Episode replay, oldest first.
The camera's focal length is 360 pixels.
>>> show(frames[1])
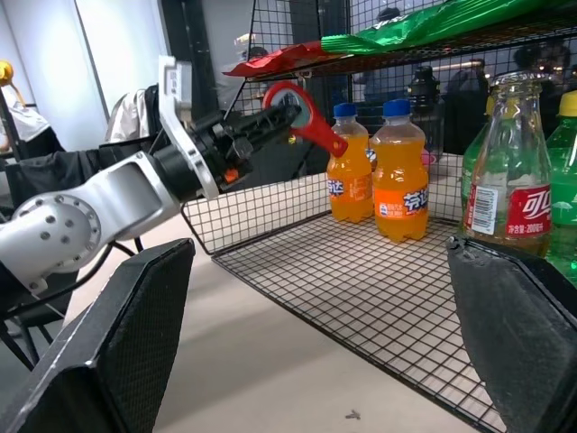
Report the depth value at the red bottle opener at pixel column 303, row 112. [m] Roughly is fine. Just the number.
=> 0.35
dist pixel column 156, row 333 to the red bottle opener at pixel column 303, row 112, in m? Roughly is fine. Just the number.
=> 0.31
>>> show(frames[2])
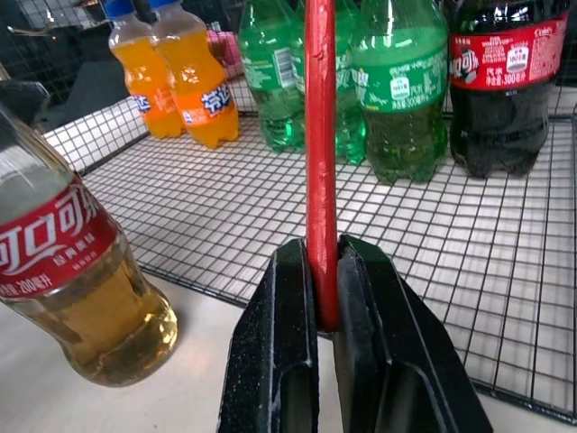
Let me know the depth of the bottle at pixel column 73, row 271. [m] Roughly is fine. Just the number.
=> 0.15
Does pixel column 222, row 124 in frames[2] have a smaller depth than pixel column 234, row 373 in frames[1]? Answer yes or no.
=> no
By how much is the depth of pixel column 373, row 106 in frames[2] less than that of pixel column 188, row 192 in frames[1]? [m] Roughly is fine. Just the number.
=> 0.04
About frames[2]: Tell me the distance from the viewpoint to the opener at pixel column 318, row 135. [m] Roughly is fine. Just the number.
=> 0.08
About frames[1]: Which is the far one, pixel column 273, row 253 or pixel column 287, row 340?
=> pixel column 273, row 253
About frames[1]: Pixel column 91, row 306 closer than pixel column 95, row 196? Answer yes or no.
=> yes
